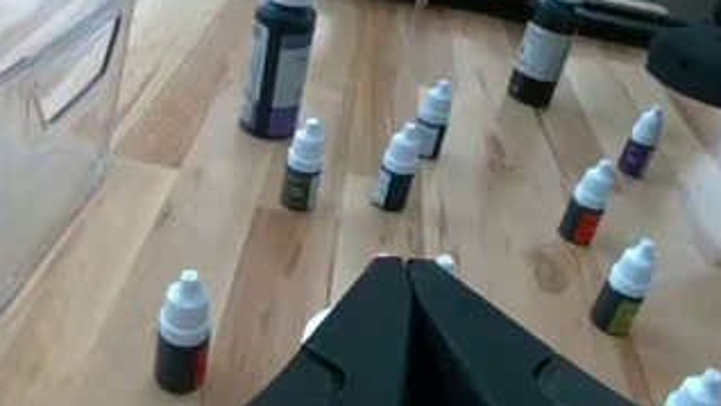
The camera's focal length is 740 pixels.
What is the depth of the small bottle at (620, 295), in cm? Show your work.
Actual size ~ 4.7 cm
Edge pixels: (603, 330), (648, 241)
Size in pixels = sqrt((648 - 603)**2 + (330 - 241)**2) = 100 px
Distance = focal length * actual size / size in pixels = 740 * 4.7 / 100 = 34.8 cm
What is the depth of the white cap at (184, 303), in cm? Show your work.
Actual size ~ 2.6 cm
Edge pixels: (184, 271), (184, 345)
Size in pixels = 345 - 271 = 74 px
Distance = focal length * actual size / size in pixels = 740 * 2.6 / 74 = 26.0 cm
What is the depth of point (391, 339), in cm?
7.7
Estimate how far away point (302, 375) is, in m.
0.07
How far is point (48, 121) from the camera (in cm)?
28.6
